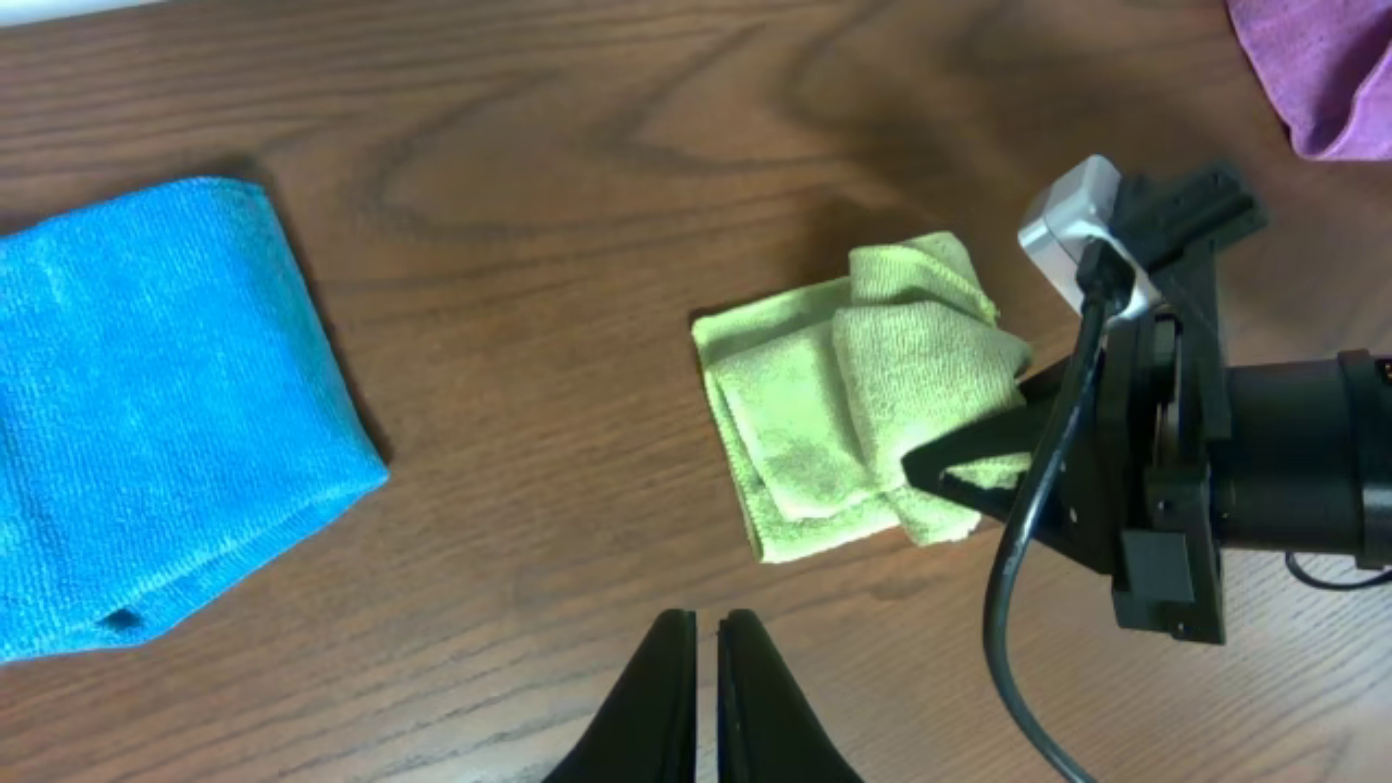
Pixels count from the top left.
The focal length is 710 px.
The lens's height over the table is 311 mm.
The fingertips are 214 mm off the table.
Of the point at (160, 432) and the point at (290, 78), the point at (290, 78) is lower.
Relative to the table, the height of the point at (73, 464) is 35 mm.
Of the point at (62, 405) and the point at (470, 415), the point at (62, 405) is higher.
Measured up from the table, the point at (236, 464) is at 32 mm.
